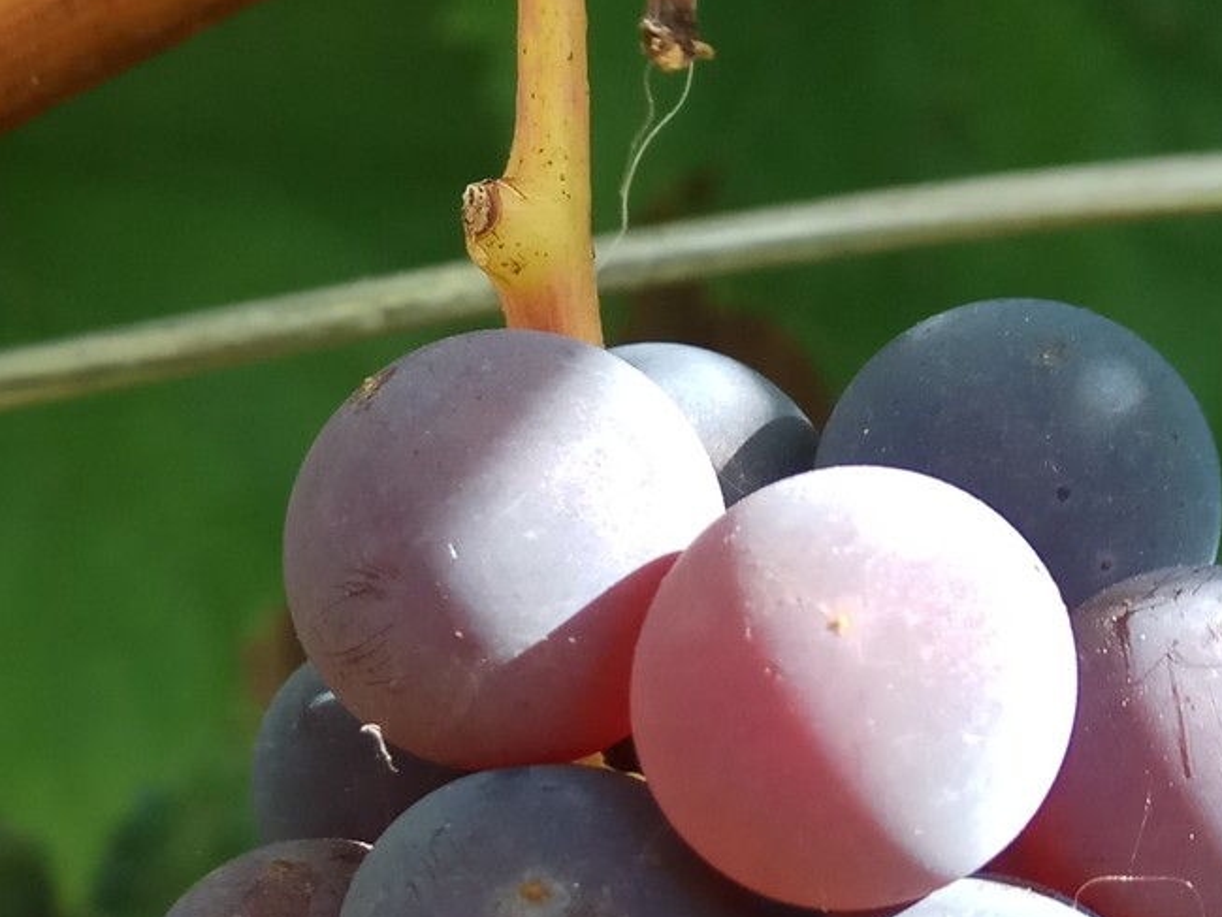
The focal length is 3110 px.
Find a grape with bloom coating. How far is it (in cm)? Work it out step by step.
Location: (853, 688)
Edge pixels: (676, 829), (1027, 552)
Span in pixels = √((1027 − 676)² + (829 − 552)²) = 447 px
True span ≈ 1.7 cm
Distance from the camera = focal length × true span ÷ span in pixels = 3110 × 1.7 ÷ 447 = 11.8 cm
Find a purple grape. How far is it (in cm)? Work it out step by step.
Location: (492, 545)
Edge pixels: (392, 744), (592, 347)
Span in pixels = √((592 − 392)² + (744 − 347)²) = 445 px
True span ≈ 1.8 cm
Distance from the camera = focal length × true span ÷ span in pixels = 3110 × 1.8 ÷ 445 = 12.6 cm
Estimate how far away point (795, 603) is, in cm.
11.8
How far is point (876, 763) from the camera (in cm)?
11.8
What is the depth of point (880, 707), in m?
0.117
